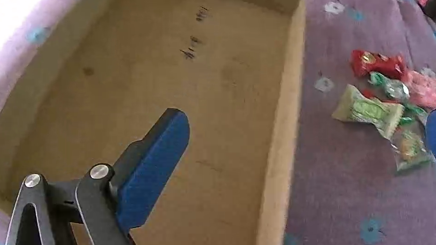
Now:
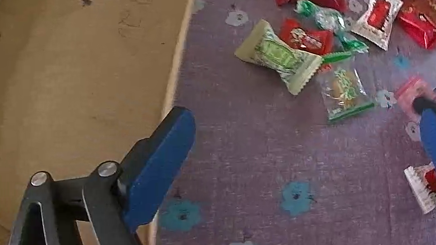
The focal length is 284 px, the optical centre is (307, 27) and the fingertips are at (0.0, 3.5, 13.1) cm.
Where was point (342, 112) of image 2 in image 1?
[407, 165]
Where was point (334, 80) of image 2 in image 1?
[402, 139]
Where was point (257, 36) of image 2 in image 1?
[348, 99]
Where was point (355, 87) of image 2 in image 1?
[418, 145]
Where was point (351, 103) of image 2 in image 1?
[414, 158]
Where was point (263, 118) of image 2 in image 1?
[347, 167]
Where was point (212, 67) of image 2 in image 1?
[305, 125]
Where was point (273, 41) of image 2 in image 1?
[365, 101]
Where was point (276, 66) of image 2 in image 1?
[372, 120]
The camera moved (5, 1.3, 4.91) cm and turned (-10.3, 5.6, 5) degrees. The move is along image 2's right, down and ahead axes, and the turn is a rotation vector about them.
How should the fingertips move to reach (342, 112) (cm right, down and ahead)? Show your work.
Same point in image 1: (407, 165)
Lens distortion: too large to triangulate
Depth by eye: about 19.8 cm
Right of the camera: about 2.5 cm
Down from the camera: about 6.1 cm
From the fingertips = (right, down, depth) - fingertips = (2.5, 6.1, 19.8) - (0.0, 3.5, 13.1) = (2.5, 2.6, 6.7) cm
Between the fingers? no
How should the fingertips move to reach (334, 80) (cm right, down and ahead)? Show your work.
Same point in image 1: (402, 139)
Lens distortion: too large to triangulate
Depth by eye: about 20.8 cm
Right of the camera = (x - centre x) * depth / focal length = (334 - 307) * 20.8 / 284 = 2.0 cm
Down from the camera = (y - centre y) * depth / focal length = (80 - 27) * 20.8 / 284 = 3.9 cm
From the fingertips = (right, down, depth) - fingertips = (2.0, 3.9, 20.8) - (0.0, 3.5, 13.1) = (2.0, 0.4, 7.7) cm
Between the fingers? no
